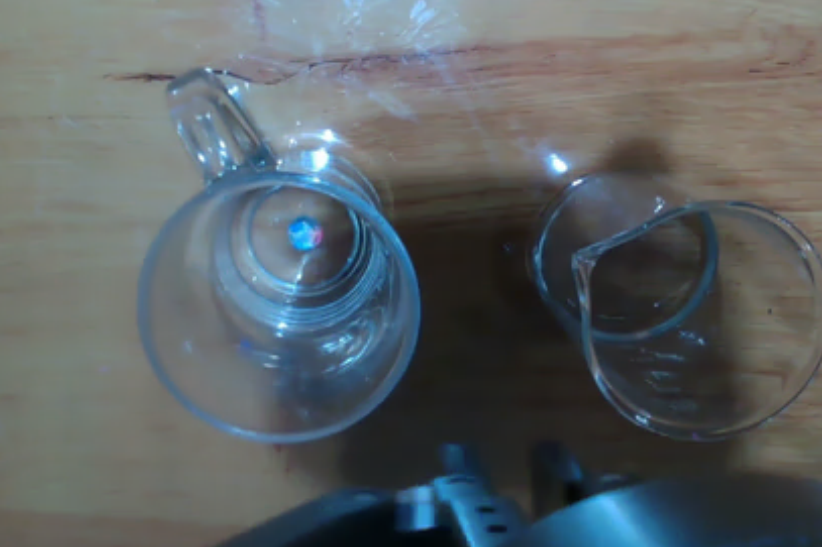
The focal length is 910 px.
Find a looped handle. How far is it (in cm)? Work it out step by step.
Pixel: (219, 130)
Opposite edges: (186, 145), (245, 110)
Size in pixels = sqrt((245 - 186)^2 + (145 - 110)^2) = 69 px
Actual size: about 3.1 cm
Depth = focal length * actual size / size in pixels = 910 * 3.1 / 69 = 40.9 cm
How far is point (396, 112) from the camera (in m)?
0.406
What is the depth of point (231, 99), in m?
0.405
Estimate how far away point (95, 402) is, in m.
0.442
